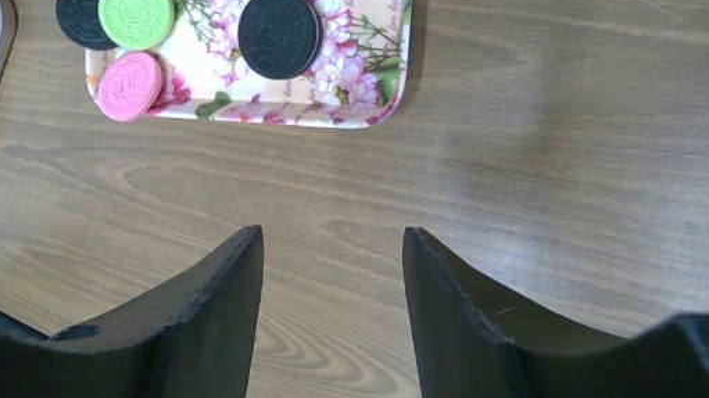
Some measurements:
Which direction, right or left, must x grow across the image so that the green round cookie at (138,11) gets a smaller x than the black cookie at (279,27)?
right

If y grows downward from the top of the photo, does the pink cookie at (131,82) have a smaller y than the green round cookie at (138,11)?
no

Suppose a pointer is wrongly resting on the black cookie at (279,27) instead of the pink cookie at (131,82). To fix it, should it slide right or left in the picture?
left

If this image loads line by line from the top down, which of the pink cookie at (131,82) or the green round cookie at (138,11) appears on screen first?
the green round cookie

